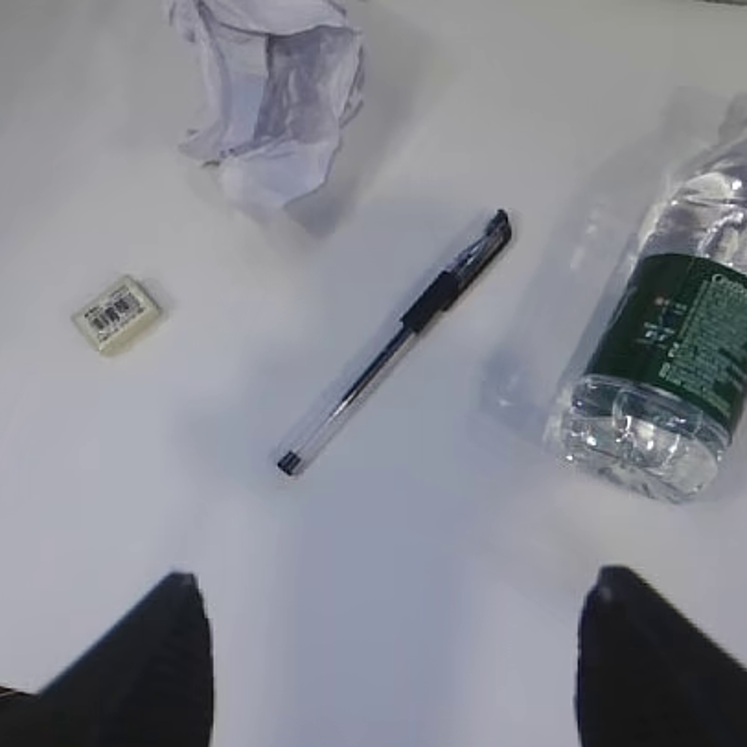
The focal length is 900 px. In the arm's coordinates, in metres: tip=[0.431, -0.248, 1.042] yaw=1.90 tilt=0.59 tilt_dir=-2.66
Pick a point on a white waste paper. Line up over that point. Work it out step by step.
White waste paper: pixel (276, 59)
Spot straight below the gripper: (436, 560)
Gap right in the image ≈ -0.067 m
Gap up in the image ≈ 0.218 m
Image right, in the arm's axes = (cos(yaw), sin(yaw)) = (cos(1.90), sin(1.90)) = (-0.323, 0.946)
Image up, in the arm's axes = (-sin(yaw), cos(yaw)) = (-0.946, -0.323)
Move = gap right · image right + gap up · image up = -0.067 · (-0.323, 0.946) + 0.218 · (-0.946, -0.323) = (-0.185, -0.134) m
Goal = tip + move = (0.431, -0.248) + (-0.185, -0.134) = (0.246, -0.382) m
Length of the move = √((-0.185)² + (-0.134)²) = 0.228 m
Lined up to begin with (within 0.02 m)? 0.228 ≥ 0.02, so no
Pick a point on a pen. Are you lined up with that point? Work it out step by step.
Pen: pixel (440, 295)
Spot straight below the gripper: (436, 560)
Gap right in the image ≈ 0.003 m
Gap up in the image ≈ 0.114 m
Image right, in the arm's axes = (cos(yaw), sin(yaw)) = (cos(1.90), sin(1.90)) = (-0.323, 0.946)
Image up, in the arm's axes = (-sin(yaw), cos(yaw)) = (-0.946, -0.323)
Move = gap right · image right + gap up · image up = 0.003 · (-0.323, 0.946) + 0.114 · (-0.946, -0.323) = (-0.109, -0.034) m
Goal = tip + move = (0.431, -0.248) + (-0.109, -0.034) = (0.322, -0.282) m
Length of the move = √((-0.109)² + (-0.034)²) = 0.114 m
Lined up (within 0.02 m)? 0.114 ≥ 0.02, so no
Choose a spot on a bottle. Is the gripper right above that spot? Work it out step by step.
Bottle: pixel (648, 422)
Spot straight below the gripper: (436, 560)
Gap right in the image ≈ 0.078 m
Gap up in the image ≈ 0.050 m
Image right, in the arm's axes = (cos(yaw), sin(yaw)) = (cos(1.90), sin(1.90)) = (-0.323, 0.946)
Image up, in the arm's axes = (-sin(yaw), cos(yaw)) = (-0.946, -0.323)
Move = gap right · image right + gap up · image up = 0.078 · (-0.323, 0.946) + 0.050 · (-0.946, -0.323) = (-0.072, 0.058) m
Goal = tip + move = (0.431, -0.248) + (-0.072, 0.058) = (0.359, -0.190) m
Length of the move = √((-0.072)² + 0.058²) = 0.092 m
Lined up (within 0.02 m)? 0.092 ≥ 0.02, so no
